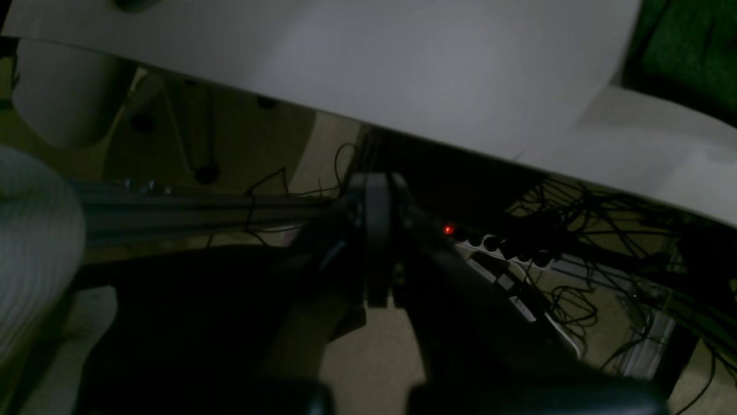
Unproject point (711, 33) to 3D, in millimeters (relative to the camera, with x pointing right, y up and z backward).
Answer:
(178, 93, -160)

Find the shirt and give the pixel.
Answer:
[690, 51]

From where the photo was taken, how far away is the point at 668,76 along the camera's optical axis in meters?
0.163

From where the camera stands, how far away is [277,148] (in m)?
1.157

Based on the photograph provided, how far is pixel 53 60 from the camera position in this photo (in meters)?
0.677

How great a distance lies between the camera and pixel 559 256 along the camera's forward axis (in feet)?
2.627

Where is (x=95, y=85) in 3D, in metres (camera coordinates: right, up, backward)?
(-0.646, 0.292, -0.715)

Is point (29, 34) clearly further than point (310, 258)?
Yes

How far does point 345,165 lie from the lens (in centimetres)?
104.8

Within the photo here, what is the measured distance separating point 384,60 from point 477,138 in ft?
0.293

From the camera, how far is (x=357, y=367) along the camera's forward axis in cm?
108.6

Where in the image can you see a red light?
(449,230)

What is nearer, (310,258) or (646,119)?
(310,258)

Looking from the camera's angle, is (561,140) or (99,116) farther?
(99,116)

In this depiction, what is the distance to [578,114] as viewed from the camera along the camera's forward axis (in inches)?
7.27

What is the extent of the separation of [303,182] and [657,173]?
1033 mm

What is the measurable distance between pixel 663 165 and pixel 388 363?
40.58 inches

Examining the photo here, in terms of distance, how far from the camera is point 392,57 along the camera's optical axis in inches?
8.87

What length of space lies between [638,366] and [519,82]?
940mm
